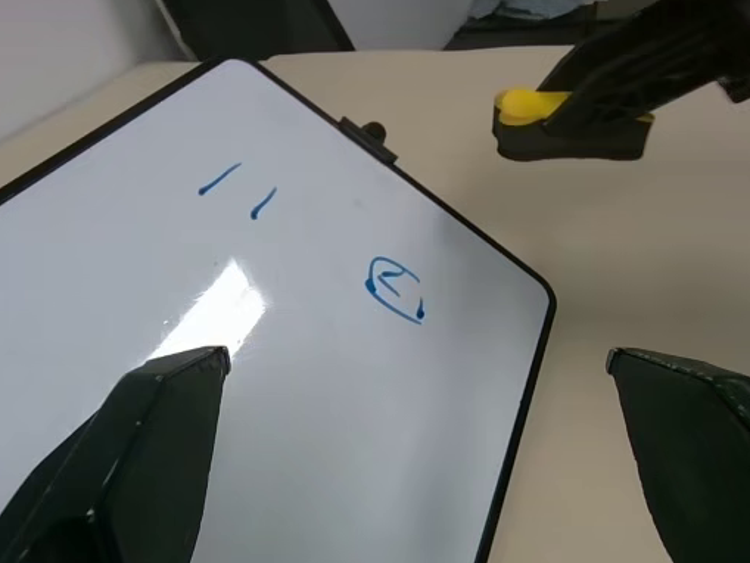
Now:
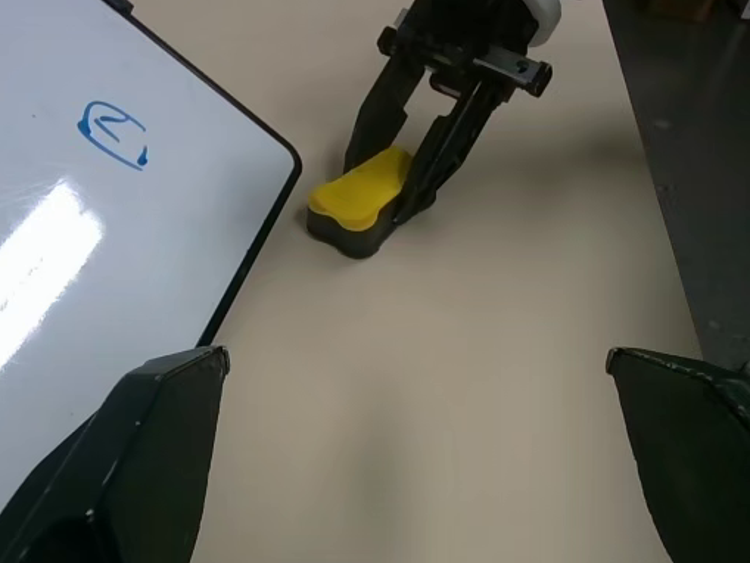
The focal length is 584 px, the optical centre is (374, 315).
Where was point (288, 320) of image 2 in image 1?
[564, 477]
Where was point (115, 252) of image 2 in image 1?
[406, 413]
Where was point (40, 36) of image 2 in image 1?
[330, 200]
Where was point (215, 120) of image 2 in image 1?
[475, 262]
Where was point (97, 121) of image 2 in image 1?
[380, 277]
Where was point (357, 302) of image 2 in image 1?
hidden
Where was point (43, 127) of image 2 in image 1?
[339, 289]
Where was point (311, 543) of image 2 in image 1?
out of view
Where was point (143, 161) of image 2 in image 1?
[421, 314]
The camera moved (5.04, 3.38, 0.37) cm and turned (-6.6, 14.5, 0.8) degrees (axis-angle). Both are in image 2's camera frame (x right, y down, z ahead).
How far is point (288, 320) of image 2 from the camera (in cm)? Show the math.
Same point in image 1: (564, 477)
Lens distortion: small
With the camera's turn undone = (564, 477) rotated by (6.6, -14.5, -0.8) degrees = (409, 399)
Parallax in x = 409 - 288 = 121 px
Pixels from centre = 409 - 374 = 35 px
Depth = (focal length * move right - pixels from centre * move ahead) / parallax = (584 * 5.04 - 35 * 0.37) / 121 = (2943.36 - 12.95) / 121 = 2930.41 / 121 = 24.2 cm
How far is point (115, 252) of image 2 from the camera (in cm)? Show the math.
Same point in image 1: (406, 413)
Lens distortion: small
With the camera's turn undone = (406, 413) rotated by (6.6, -14.5, -0.8) degrees = (258, 346)
Parallax in x = 258 - 115 = 143 px
Pixels from centre = 258 - 374 = -116 px
Depth = (focal length * move right - pixels from centre * move ahead) / parallax = (584 * 5.04 - (-116) * 0.37) / 143 = (2943.36 - (-42.92)) / 143 = 2986.28 / 143 = 20.9 cm
